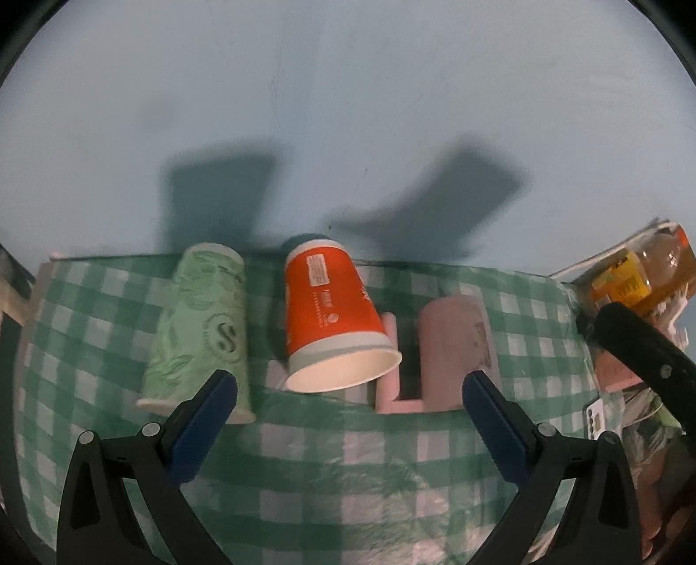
From the viewpoint of this photo, the point at [229, 283] is 7.4 inches away.
The z-distance from the camera to the point at [557, 297] is 13.6 inches.
Seen from the camera, the point at [418, 338] lies further off than the point at [369, 391] by about 1.4 inches.
